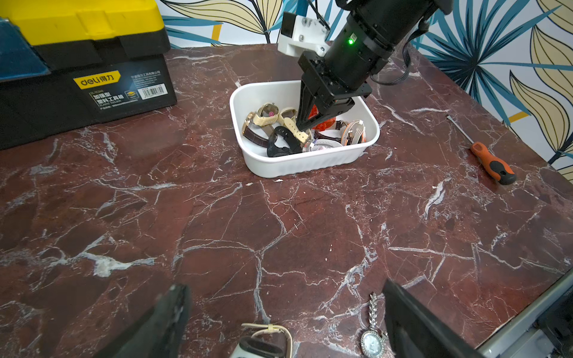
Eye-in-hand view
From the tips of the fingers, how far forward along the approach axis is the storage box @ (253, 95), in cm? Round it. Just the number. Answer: 33
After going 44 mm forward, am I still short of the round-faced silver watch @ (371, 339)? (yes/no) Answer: Yes
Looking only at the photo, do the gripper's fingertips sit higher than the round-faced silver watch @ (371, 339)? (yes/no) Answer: Yes
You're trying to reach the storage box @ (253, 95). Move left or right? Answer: left
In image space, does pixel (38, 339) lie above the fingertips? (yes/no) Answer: No
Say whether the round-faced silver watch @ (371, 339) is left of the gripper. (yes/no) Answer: No
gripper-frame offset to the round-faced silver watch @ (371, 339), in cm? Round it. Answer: 10 right; 18 down; 7 forward
